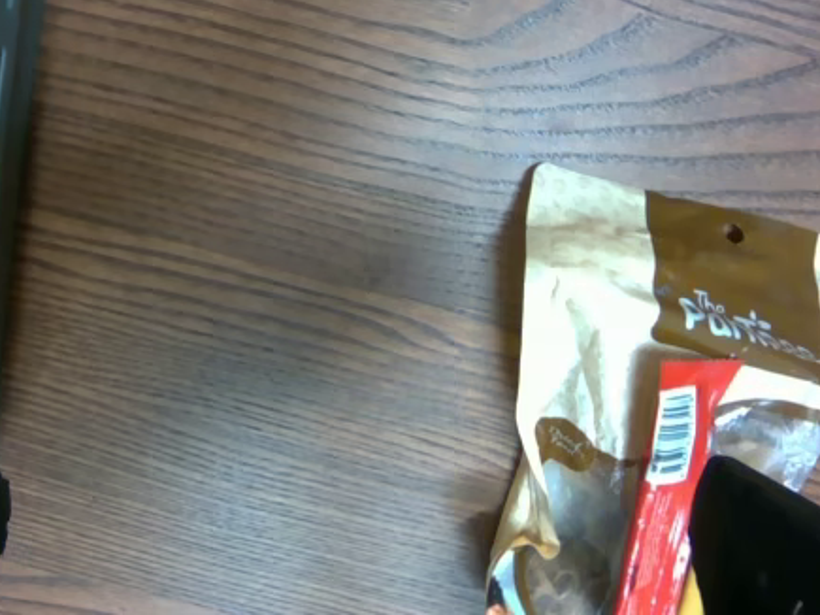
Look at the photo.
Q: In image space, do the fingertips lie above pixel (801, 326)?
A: no
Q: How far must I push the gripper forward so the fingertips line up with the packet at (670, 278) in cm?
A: 11.9 cm
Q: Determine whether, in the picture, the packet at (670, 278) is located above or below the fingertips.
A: above
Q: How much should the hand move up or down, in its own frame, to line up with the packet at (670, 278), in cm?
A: down 2.1 cm
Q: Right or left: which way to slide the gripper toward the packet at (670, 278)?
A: right
